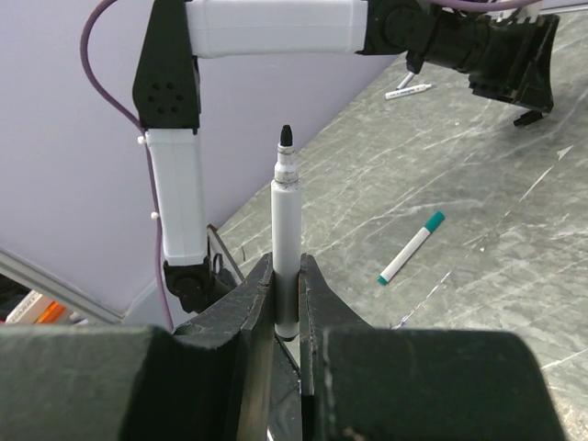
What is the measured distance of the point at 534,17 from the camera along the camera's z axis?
40.5cm

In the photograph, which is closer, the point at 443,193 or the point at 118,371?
the point at 118,371

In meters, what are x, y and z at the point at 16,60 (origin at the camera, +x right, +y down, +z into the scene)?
(-0.470, -0.261, 0.589)

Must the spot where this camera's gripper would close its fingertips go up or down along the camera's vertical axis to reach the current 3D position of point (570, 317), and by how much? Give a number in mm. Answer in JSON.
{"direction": "down", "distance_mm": 71}

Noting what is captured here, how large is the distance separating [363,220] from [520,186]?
216 millimetres

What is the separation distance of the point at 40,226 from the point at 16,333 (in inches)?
31.72

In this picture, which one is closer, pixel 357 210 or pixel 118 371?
pixel 118 371

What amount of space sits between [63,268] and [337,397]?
2.817 feet

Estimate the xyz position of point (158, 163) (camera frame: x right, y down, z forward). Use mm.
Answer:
(-161, -62, 406)

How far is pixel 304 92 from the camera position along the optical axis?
2.721ft

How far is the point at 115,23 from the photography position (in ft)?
2.062

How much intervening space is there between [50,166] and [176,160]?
16.11 inches

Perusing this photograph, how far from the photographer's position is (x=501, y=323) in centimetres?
35.2

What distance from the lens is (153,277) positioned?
0.826 meters

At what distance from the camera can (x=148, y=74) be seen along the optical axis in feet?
1.121

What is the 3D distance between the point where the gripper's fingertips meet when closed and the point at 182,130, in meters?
0.291

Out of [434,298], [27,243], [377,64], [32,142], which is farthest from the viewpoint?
[377,64]

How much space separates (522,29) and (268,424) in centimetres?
49.5

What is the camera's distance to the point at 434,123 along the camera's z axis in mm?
616

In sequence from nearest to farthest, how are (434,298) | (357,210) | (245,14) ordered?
(245,14) → (434,298) → (357,210)

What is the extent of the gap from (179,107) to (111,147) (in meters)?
0.415

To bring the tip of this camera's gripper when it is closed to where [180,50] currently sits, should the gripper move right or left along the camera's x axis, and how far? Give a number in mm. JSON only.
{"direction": "left", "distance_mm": 108}

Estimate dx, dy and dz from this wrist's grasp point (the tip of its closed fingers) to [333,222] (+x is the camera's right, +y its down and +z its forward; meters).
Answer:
(0.058, -0.012, 0.452)

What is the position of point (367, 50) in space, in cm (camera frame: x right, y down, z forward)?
(7.0, -17.8, 38.0)

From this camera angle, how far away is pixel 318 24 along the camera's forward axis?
360 mm

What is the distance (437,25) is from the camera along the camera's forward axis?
382 millimetres
